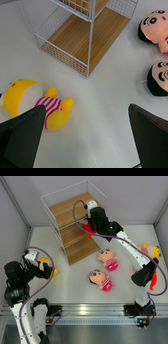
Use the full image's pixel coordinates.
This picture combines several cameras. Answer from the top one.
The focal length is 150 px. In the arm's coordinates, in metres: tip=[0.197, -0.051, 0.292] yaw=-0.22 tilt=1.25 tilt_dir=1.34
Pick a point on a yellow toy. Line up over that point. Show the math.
Yellow toy: pixel (24, 98)
Going straight down, the gripper lands at: (84, 132)
Gap right in the picture ≈ -0.147 m
Gap up in the picture ≈ 0.072 m
Picture right, in the arm's axes = (cos(yaw), sin(yaw)) = (cos(-0.22), sin(-0.22)) = (0.976, -0.218)
Picture up, in the arm's axes = (-sin(yaw), cos(yaw)) = (0.218, 0.976)
Move = gap right * picture right + gap up * picture up = -0.147 * (0.976, -0.218) + 0.072 * (0.218, 0.976) = (-0.128, 0.102) m
Target = tip + move = (0.197, -0.051) + (-0.128, 0.102) = (0.069, 0.051) m
Distance to move = sqrt((-0.128)^2 + 0.102^2) = 0.164 m
Lined up before moving (within 0.02 m)? 0.164 >= 0.02, so no
